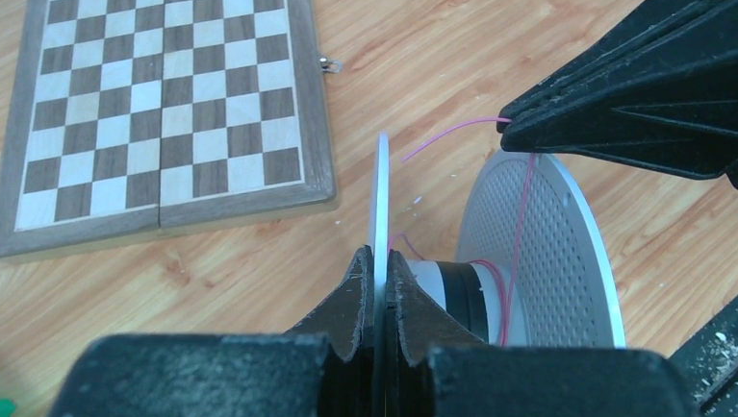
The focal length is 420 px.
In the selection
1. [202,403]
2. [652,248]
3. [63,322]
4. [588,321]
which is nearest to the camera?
[202,403]

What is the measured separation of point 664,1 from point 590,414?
14.0 cm

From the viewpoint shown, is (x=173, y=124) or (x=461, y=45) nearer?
(x=173, y=124)

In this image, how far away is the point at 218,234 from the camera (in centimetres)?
35.8

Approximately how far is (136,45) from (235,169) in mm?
175

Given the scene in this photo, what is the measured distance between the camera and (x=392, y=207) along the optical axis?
353 mm

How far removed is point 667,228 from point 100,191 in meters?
0.467

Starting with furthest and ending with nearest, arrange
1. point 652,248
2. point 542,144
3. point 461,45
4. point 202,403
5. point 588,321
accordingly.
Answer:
point 461,45
point 652,248
point 542,144
point 588,321
point 202,403

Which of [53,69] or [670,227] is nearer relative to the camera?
[670,227]

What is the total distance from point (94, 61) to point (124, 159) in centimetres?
11.7

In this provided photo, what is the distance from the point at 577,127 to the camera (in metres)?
0.142

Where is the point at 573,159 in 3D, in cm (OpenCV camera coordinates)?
(17.8, -4.3, 35.3)

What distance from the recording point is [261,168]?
0.347 metres

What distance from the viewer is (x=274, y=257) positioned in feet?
1.137

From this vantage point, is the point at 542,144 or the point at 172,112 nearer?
the point at 542,144

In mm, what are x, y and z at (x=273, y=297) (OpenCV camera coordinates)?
(-76, 71, 336)

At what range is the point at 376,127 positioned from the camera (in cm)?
37.9

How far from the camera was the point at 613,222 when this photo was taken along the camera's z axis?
33.1 cm

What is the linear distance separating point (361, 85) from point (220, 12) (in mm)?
157

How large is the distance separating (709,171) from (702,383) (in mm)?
246

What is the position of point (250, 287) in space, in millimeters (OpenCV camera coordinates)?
(-95, 64, 340)

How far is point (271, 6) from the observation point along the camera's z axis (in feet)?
1.331

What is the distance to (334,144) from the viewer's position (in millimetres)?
377
